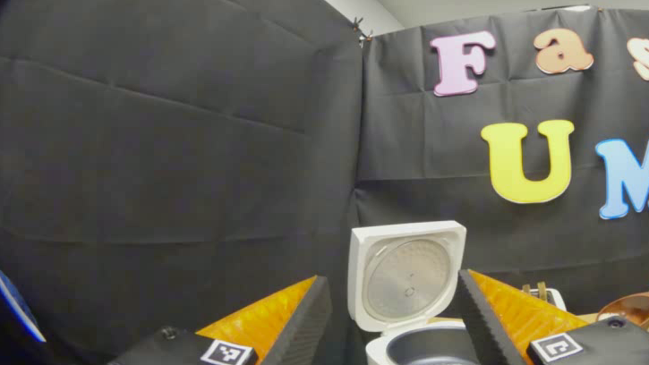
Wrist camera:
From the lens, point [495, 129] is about 93.4 cm away.
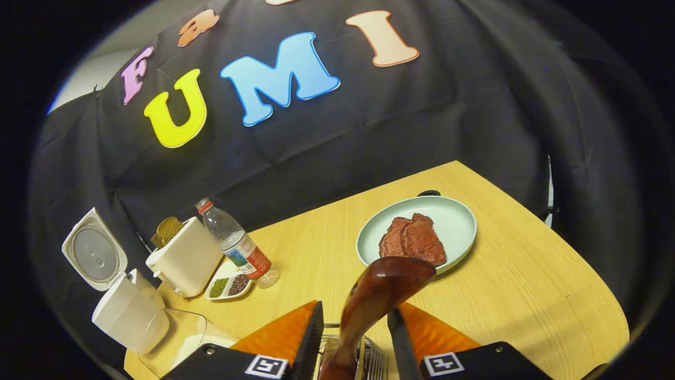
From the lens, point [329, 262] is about 38.9 cm away.
